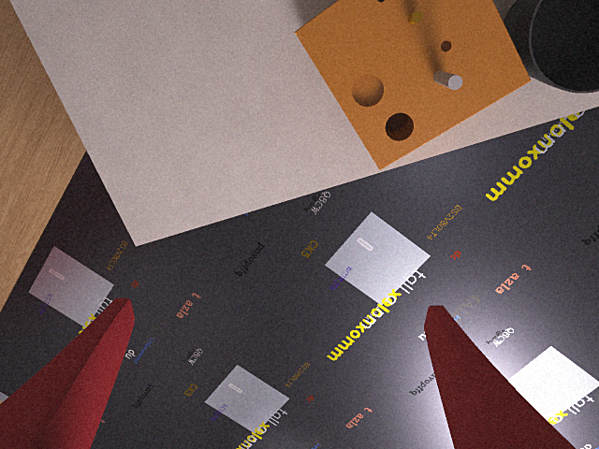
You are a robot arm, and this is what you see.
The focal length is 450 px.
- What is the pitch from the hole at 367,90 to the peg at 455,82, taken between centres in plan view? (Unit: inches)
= 1.7
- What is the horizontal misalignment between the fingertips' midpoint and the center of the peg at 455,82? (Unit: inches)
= 3.4
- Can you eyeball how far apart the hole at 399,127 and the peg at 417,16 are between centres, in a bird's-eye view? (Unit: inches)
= 2.5
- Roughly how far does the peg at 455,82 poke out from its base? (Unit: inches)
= 1.8
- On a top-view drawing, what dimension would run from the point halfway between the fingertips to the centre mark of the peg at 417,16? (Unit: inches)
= 3.8
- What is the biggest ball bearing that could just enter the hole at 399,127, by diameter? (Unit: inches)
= 0.7
